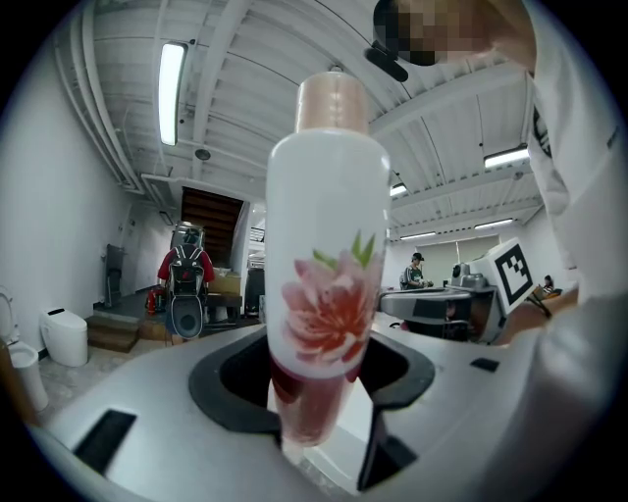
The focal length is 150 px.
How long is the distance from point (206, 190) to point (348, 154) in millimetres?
3350

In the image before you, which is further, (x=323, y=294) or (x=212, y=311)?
(x=212, y=311)

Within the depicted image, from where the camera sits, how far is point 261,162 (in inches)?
84.13

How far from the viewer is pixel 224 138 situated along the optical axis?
157.6 centimetres

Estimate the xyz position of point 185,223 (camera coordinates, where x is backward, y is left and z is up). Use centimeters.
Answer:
(-223.6, 235.1, 49.1)

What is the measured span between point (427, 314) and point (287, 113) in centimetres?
206.0

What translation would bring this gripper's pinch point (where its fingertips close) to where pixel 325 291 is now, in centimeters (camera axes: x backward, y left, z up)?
(5.4, 0.3, 3.7)

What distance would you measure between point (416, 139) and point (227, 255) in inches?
190.61

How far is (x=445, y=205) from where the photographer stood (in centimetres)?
289.9

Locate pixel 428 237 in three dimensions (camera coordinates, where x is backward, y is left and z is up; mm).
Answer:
(-5119, -4741, 474)

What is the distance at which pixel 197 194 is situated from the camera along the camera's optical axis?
2.575 metres

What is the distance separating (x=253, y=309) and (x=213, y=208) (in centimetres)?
246.8

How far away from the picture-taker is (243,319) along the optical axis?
103.80 inches

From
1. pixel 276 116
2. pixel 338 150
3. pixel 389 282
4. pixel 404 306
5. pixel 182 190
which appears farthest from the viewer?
pixel 389 282

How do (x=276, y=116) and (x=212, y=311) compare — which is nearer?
(x=276, y=116)

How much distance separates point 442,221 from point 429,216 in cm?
54.9

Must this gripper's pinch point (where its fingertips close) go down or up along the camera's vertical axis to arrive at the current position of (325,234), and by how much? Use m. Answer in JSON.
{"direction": "up", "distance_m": 0.059}

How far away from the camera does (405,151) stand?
5.527 feet

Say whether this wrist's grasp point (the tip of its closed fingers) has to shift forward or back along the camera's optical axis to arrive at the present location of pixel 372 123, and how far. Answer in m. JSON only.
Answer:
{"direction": "forward", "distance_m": 1.250}

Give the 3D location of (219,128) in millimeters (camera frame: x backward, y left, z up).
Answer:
(-1399, 1201, 1562)

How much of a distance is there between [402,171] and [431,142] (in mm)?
703

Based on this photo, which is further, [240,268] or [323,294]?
[240,268]

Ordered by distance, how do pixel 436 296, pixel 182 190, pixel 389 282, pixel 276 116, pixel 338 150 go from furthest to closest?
1. pixel 389 282
2. pixel 182 190
3. pixel 276 116
4. pixel 436 296
5. pixel 338 150

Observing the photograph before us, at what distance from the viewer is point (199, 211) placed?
2837 millimetres

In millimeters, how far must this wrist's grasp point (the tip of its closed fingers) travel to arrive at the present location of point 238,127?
2288

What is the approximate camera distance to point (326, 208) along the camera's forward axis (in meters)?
0.053

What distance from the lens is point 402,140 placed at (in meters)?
1.520
